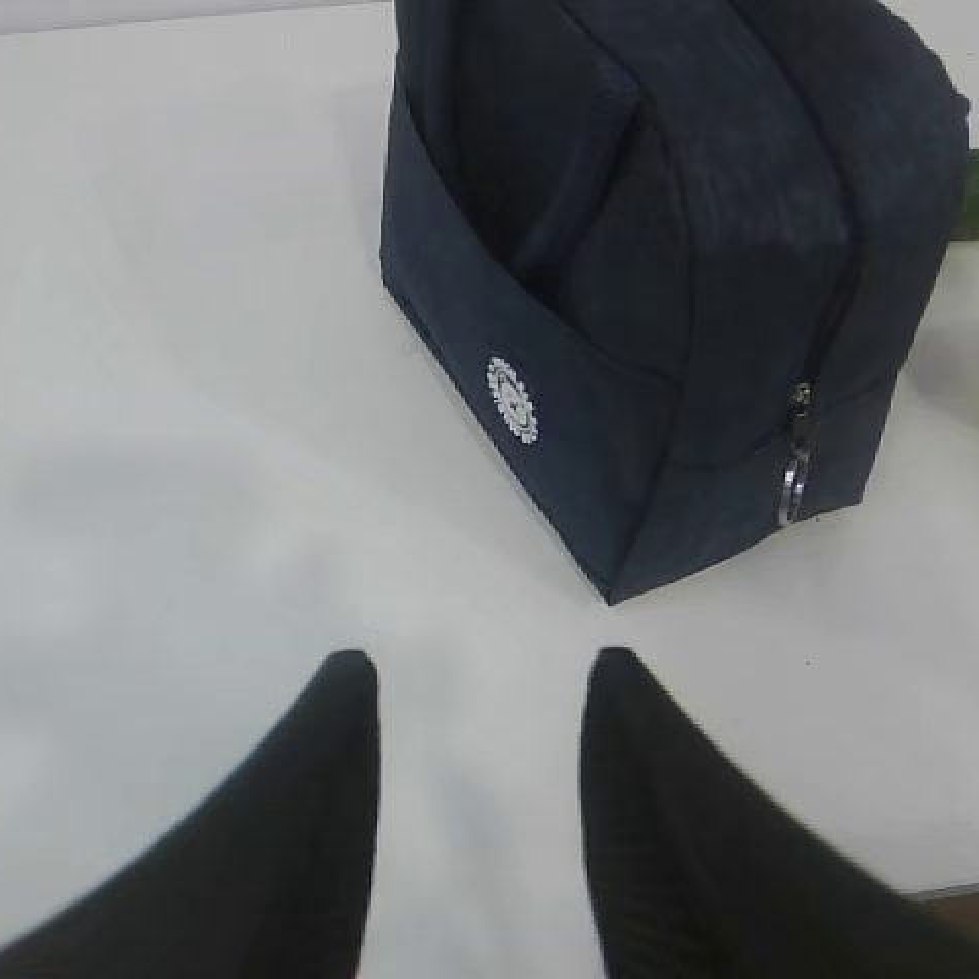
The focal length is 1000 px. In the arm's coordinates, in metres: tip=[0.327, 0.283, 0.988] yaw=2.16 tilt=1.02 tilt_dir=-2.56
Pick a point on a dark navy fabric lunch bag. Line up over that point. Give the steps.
Dark navy fabric lunch bag: at (672, 213)
Spot straight below the gripper: below the picture
Error right in the picture ≈ 0.055 m
Error up in the picture ≈ 0.170 m
Picture right, in the arm's axes = (cos(yaw), sin(yaw)) = (cos(2.16), sin(2.16)) = (-0.556, 0.831)
Picture up, in the arm's axes = (-sin(yaw), cos(yaw)) = (-0.831, -0.556)
Move = error right × picture right + error up × picture up = 0.055 × (-0.556, 0.831) + 0.170 × (-0.831, -0.556) = (-0.172, -0.049) m
Target = tip + move = (0.327, 0.283) + (-0.172, -0.049) = (0.155, 0.234) m
Distance to move = √((-0.172)² + (-0.049)²) = 0.179 m
Lined up to begin with (within 0.02 m)? 0.179 ≥ 0.02, so no
